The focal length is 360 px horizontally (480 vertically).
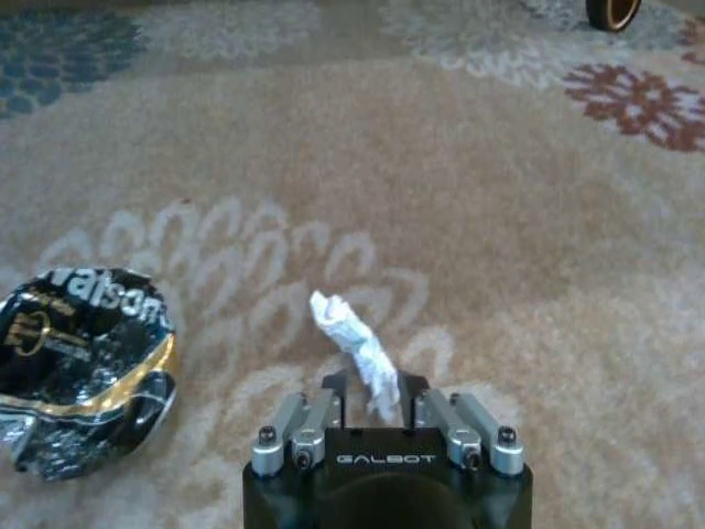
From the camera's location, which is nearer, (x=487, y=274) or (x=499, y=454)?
(x=499, y=454)

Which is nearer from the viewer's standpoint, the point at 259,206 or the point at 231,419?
the point at 231,419

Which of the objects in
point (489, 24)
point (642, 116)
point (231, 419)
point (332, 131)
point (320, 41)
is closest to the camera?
point (231, 419)

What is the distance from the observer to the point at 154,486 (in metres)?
0.193

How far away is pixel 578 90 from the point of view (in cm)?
50.2

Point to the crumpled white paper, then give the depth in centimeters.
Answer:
(355, 345), 23.2 centimeters

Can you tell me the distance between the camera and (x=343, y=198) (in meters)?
0.345

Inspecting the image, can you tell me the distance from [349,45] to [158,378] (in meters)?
0.504

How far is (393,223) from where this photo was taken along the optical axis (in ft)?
1.067

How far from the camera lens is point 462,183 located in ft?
1.197

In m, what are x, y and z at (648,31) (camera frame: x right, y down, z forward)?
(0.545, -0.335, 0.666)

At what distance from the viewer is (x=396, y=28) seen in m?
0.636

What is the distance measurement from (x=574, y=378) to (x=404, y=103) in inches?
12.81

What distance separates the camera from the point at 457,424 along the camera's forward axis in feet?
0.463

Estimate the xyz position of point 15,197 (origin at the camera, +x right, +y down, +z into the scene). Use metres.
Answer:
(-0.318, -0.051, 0.331)

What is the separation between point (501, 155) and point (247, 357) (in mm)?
315

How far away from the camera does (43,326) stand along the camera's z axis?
0.191m

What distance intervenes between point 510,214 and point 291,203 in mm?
208
